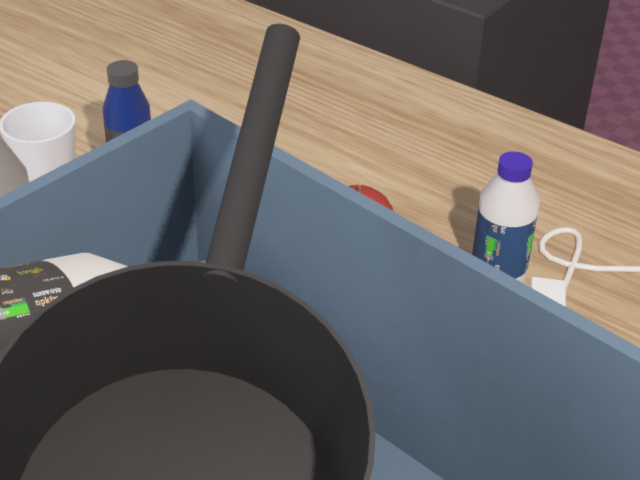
Find the depth of the bottle at (508,216). In millimeters, please. Leave out the unit.
Answer: 1016
Find the depth of pixel (245,329). In millimeters, please. Leave out the unit.
Answer: 668
Find the depth of pixel (241,467). In millimeters, please. Leave out the unit.
Answer: 680
Find the depth of pixel (405,212). In millimeters, please. Leave out the unit.
Answer: 1165
Find the depth of pixel (288,11). In millimeters, please. Leave out the unit.
Answer: 2023
Find the depth of pixel (385,281). In millimeters, please. Leave out the unit.
Answer: 829
How far off is pixel (385,472) from whoever took this picture, in millimeters? Leave out the unit.
Answer: 899
